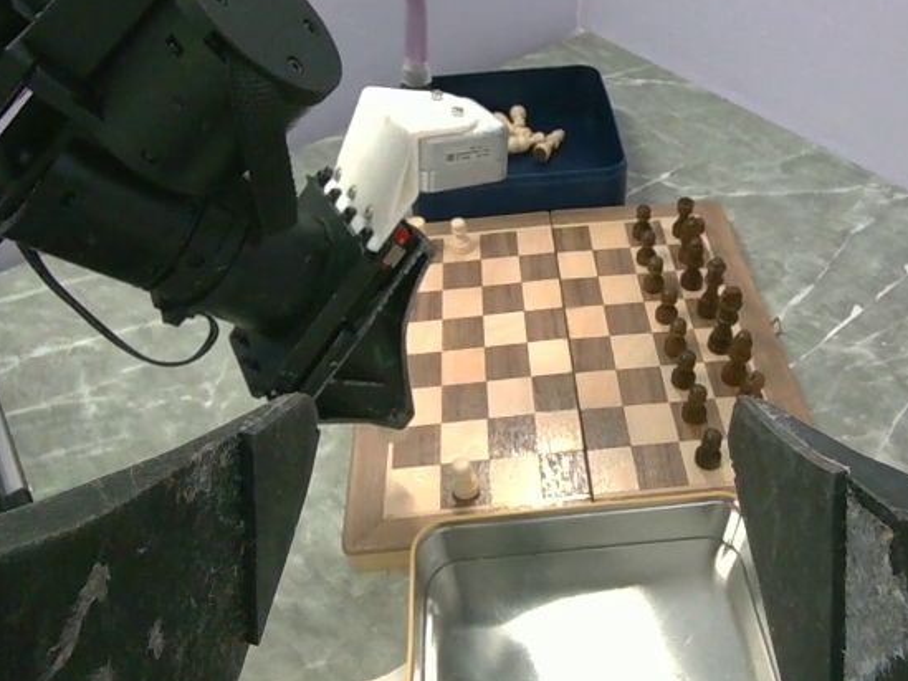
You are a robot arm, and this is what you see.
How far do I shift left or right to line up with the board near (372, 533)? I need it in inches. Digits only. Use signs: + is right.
-3.7

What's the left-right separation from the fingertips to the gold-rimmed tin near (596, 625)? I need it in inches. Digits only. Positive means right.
+1.2

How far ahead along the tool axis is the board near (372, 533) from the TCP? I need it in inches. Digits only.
3.5

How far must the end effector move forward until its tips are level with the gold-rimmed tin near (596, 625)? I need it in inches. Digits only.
1.7

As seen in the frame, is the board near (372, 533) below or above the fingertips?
below

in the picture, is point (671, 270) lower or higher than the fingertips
higher

